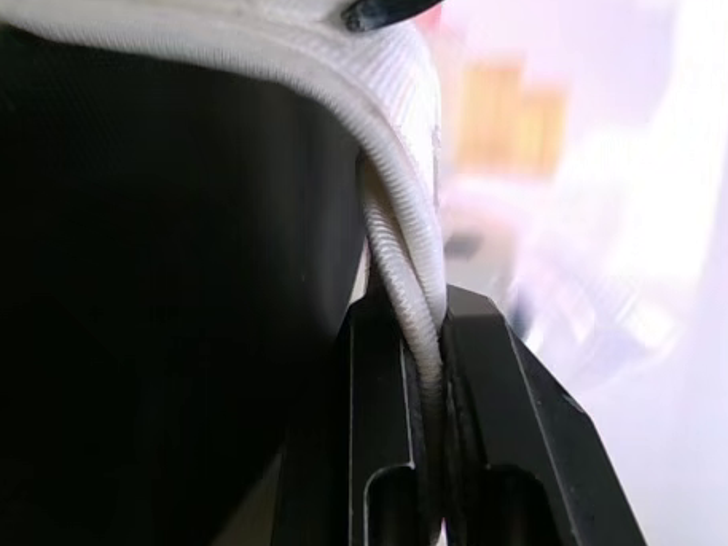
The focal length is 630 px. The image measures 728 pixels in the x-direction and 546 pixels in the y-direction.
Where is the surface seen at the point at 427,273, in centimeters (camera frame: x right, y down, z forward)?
(0.7, 0.0, 7.1)

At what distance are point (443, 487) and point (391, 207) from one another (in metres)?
0.03

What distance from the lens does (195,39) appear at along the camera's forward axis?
0.218 ft

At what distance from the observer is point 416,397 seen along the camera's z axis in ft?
0.22

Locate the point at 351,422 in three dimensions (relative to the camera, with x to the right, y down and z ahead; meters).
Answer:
(-0.001, 0.015, 0.064)

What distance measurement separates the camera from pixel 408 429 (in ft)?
0.21

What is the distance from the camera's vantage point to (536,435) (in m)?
0.06

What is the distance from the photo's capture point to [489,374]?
0.220ft

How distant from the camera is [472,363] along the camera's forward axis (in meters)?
0.07

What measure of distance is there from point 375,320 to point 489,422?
18 mm

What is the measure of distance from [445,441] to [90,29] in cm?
6.0

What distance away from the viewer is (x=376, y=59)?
7.5 centimetres

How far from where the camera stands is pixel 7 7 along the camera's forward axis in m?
0.07

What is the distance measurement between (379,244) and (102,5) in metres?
0.04

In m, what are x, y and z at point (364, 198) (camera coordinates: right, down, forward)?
(0.000, -0.009, 0.071)

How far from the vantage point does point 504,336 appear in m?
0.07
